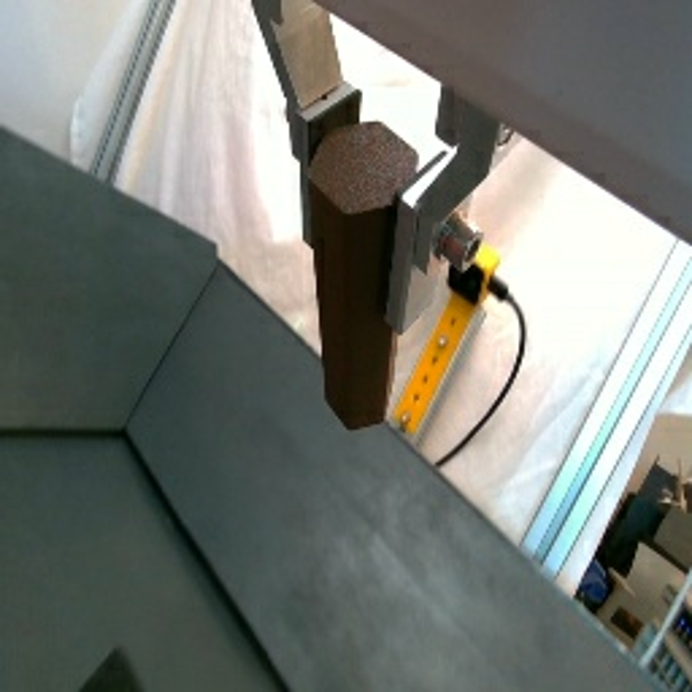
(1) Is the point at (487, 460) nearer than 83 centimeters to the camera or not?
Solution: yes
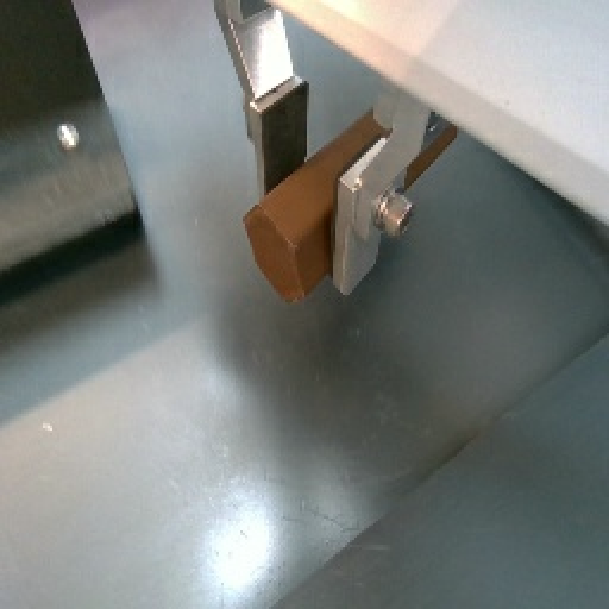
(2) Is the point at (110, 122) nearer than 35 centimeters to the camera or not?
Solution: yes
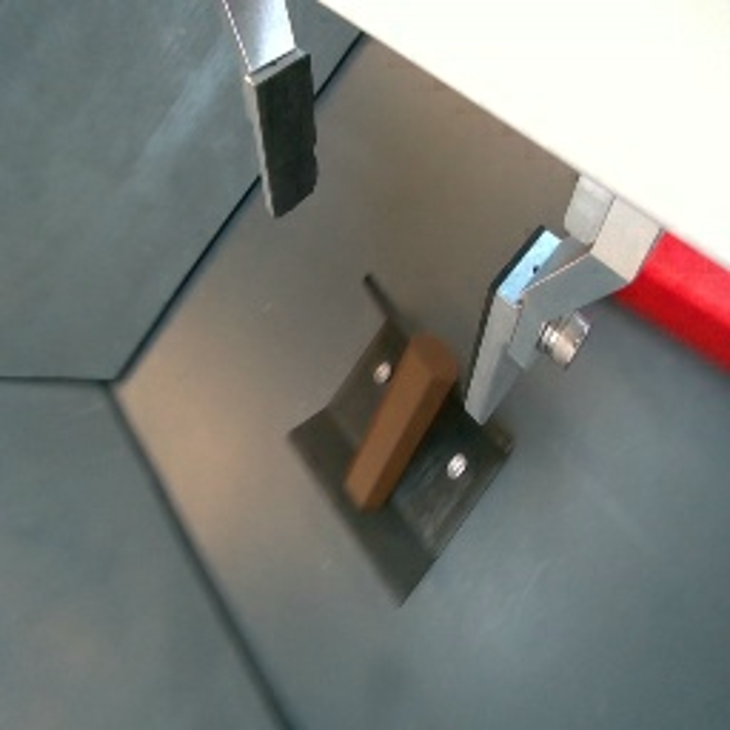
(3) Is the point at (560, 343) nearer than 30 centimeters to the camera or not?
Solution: yes
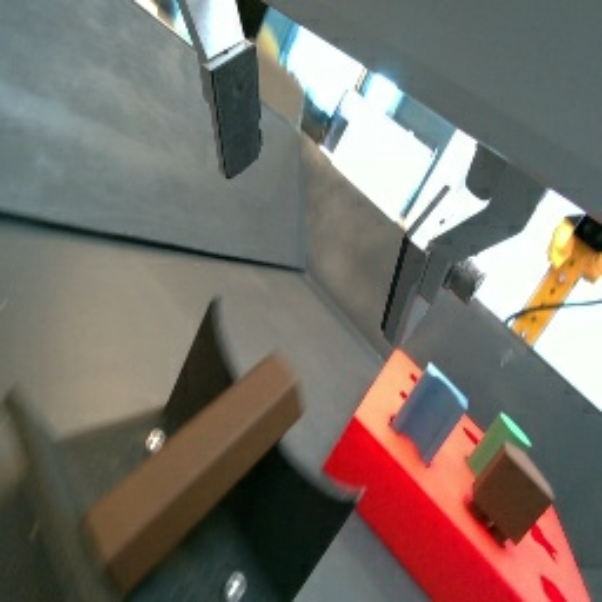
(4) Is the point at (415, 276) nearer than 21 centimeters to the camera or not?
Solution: yes
